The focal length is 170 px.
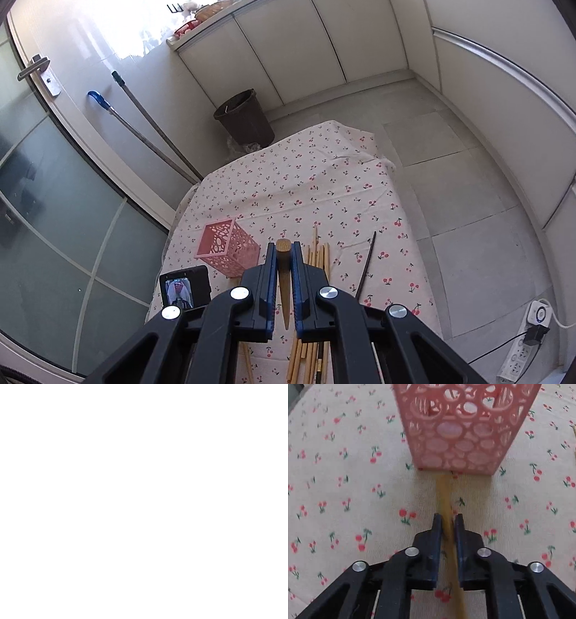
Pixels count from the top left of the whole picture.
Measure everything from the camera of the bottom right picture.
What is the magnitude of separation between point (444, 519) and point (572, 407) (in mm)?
238

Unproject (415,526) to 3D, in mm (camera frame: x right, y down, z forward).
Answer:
(-12, 19, 123)

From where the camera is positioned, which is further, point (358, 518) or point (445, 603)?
point (358, 518)

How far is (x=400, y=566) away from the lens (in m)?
0.074

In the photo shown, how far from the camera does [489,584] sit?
0.064 m

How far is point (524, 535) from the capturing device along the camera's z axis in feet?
0.378

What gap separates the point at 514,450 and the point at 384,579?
5.65 inches

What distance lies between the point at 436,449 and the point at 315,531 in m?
0.126

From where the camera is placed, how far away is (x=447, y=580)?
0.111 m

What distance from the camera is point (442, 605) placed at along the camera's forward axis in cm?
10.6

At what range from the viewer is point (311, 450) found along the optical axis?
0.152 metres

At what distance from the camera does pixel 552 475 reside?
0.416ft

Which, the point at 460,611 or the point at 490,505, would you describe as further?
the point at 490,505

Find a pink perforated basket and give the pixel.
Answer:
(465, 408)

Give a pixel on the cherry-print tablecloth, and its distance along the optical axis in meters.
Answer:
(311, 469), 0.144 meters

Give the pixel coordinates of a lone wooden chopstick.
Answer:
(446, 499)

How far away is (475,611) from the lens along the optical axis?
0.336ft

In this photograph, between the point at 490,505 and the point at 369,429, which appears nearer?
the point at 490,505

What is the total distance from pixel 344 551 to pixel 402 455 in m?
0.095

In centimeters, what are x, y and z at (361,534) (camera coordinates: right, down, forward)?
(-5.5, 2.7, 12.3)
